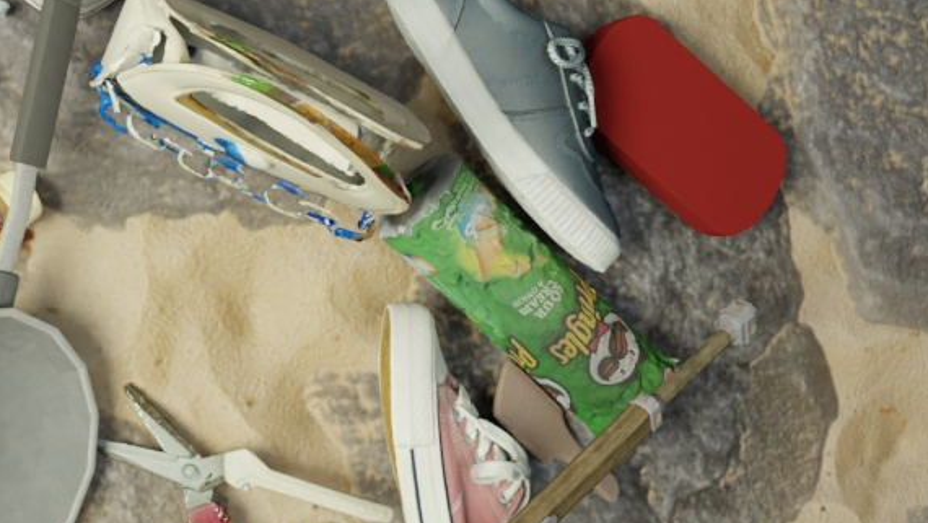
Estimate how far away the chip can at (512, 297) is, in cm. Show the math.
Edges: (417, 172), (653, 391)
Real size parallel to the image plane ≈ 21.2 cm
Size in the image = √((653 - 417)² + (391 - 172)²) = 322 px
Focal length ≈ 1490 px
Distance = focal length · real size / size in the image = 1490 · 21.2 / 322 = 98.1 cm
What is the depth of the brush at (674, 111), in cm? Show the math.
Edges: (586, 42), (768, 209)
Real size parallel to the image plane ≈ 16.9 cm
Size in the image = √((768 - 586)² + (209 - 42)²) = 247 px
Distance = focal length · real size / size in the image = 1490 · 16.9 / 247 = 101.9 cm
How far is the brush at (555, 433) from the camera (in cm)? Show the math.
Edges: (496, 382), (615, 497)
Real size parallel to the image plane ≈ 11.5 cm
Size in the image = √((615 - 496)² + (497 - 382)²) = 165 px
Distance = focal length · real size / size in the image = 1490 · 11.5 / 165 = 103.8 cm
